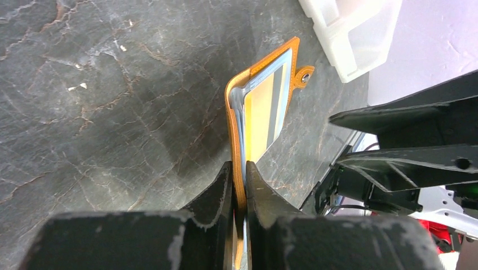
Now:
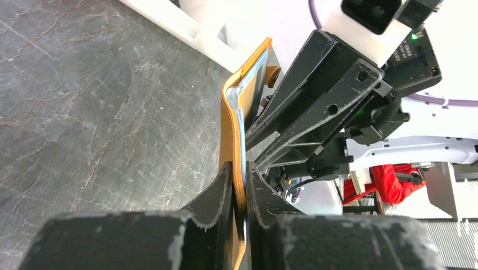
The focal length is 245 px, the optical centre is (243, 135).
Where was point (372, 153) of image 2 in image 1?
[446, 213]
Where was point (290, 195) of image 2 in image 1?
[330, 213]
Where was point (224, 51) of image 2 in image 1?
[344, 49]
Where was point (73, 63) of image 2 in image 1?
[223, 16]
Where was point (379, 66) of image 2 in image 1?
out of view
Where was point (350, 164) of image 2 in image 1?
[414, 212]
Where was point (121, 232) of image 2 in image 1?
on the gripper
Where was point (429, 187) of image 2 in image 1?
[464, 258]
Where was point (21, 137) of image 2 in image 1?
[165, 77]
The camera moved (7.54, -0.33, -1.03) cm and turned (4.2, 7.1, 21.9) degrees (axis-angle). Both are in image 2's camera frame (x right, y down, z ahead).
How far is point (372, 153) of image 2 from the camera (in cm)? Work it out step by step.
In image 1: (446, 213)
Lens distortion: small
Corrected for the turn = (446, 213) rotated by (-4.2, -7.1, -21.9) degrees = (418, 154)
Shift in x = 418 − 372 = 46 px
Pixels from centre = 418 − 243 = 175 px
Depth = (focal length × move right − pixels from centre × move ahead) ÷ shift = (245 × 7.54 − 175 × (-1.03)) ÷ 46 = (1847.3 − (-180.25)) ÷ 46 = 2027.55 ÷ 46 = 44.1 cm
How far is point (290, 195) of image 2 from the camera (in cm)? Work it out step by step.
In image 1: (330, 213)
Lens distortion: small
Corrected for the turn = (330, 213) rotated by (-4.2, -7.1, -21.9) degrees = (324, 197)
Shift in x = 324 − 290 = 34 px
Pixels from centre = 324 − 243 = 81 px
Depth = (focal length × move right − pixels from centre × move ahead) ÷ shift = (245 × 7.54 − 81 × (-1.03)) ÷ 34 = (1847.3 − (-83.43)) ÷ 34 = 1930.73 ÷ 34 = 56.8 cm
